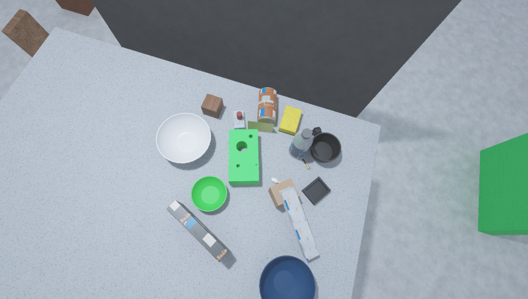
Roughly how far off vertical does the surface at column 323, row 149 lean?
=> approximately 90 degrees
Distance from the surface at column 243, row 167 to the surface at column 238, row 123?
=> approximately 0.177 m
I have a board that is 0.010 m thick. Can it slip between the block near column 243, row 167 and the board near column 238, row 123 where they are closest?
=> yes
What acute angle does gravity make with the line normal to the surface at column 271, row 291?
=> approximately 37 degrees
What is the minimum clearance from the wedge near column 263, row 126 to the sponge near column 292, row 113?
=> approximately 0.022 m
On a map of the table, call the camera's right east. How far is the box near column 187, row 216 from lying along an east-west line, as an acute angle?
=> approximately 42 degrees
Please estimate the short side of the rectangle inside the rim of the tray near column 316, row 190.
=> approximately 0.048 m
